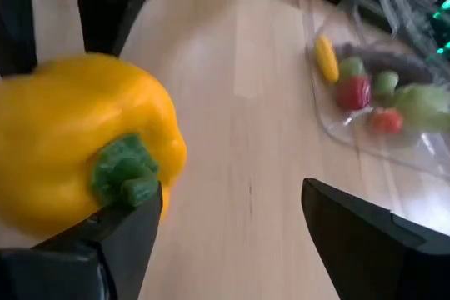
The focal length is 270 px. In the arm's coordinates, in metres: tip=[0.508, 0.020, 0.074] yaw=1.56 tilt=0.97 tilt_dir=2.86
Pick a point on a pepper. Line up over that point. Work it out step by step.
Pepper: at (42, 128)
Where the gripper would land: (177, 238)
Offset right in the image ≈ -0.069 m
Offset up in the image ≈ 0.009 m
Image right, in the arm's axes = (cos(yaw), sin(yaw)) = (cos(1.56), sin(1.56)) = (0.011, 1.000)
Image up, in the arm's axes = (-sin(yaw), cos(yaw)) = (-1.000, 0.011)
Move = offset right × image right + offset up × image up = -0.069 × (0.011, 1.000) + 0.009 × (-1.000, 0.011) = (-0.010, -0.069) m
Goal = tip + move = (0.508, 0.020) + (-0.010, -0.069) = (0.498, -0.049) m
Length of the move = √((-0.010)² + (-0.069)²) = 0.070 m
Lined up to begin with (within 0.02 m)? 0.070 ≥ 0.02, so no
